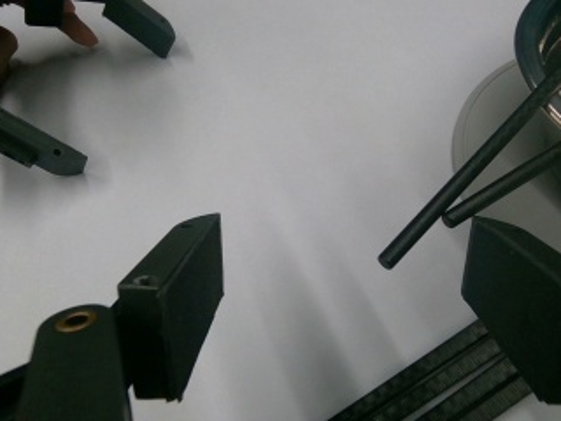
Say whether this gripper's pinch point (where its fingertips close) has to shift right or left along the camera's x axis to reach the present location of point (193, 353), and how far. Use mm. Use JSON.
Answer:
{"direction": "left", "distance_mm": 34}

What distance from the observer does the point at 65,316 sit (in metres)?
0.064

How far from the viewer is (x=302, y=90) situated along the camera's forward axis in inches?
8.24

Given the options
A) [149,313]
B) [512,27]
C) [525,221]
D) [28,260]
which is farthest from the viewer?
[512,27]

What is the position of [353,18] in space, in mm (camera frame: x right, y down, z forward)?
(46, -122, 238)

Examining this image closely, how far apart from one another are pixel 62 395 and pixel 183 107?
0.624 ft

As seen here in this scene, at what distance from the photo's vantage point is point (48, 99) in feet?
0.799

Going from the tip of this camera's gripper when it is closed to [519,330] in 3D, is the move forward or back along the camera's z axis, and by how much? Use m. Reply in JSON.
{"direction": "back", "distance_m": 0.040}

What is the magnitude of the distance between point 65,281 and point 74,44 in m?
0.186

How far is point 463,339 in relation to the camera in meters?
0.125

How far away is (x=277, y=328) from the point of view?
143 millimetres

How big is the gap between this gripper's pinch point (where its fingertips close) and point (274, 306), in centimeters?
5.1

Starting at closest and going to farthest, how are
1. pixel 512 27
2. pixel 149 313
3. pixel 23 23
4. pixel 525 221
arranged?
pixel 149 313 < pixel 525 221 < pixel 512 27 < pixel 23 23

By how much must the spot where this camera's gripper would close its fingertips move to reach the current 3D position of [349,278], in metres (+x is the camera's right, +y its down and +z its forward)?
(0.011, 0.020, 0.037)

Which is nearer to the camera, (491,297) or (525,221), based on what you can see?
(491,297)

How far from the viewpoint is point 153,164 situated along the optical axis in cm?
19.9

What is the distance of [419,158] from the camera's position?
0.172 metres

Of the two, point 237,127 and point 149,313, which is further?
point 237,127

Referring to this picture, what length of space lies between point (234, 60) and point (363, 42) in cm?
7.9

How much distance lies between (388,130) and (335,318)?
9.6 centimetres

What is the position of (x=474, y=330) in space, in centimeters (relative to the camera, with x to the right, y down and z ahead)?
(6.6, 4.1, 12.6)

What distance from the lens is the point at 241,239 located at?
16.6 centimetres

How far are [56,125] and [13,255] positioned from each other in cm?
8.4

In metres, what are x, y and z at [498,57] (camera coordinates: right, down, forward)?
(0.120, -0.084, 0.199)

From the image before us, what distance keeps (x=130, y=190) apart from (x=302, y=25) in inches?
5.81

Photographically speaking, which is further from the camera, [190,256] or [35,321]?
[35,321]

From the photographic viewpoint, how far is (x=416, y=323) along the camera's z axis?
0.134 metres
